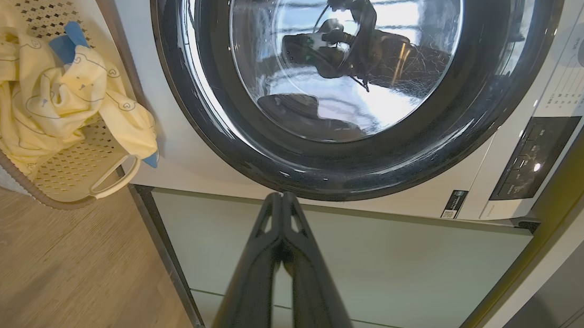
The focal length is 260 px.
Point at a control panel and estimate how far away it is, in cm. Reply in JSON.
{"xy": [531, 159], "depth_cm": 37.2}
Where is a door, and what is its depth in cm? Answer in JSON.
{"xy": [346, 83], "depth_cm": 38.2}
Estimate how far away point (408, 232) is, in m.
0.488
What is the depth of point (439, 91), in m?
0.353
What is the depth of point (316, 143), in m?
0.419
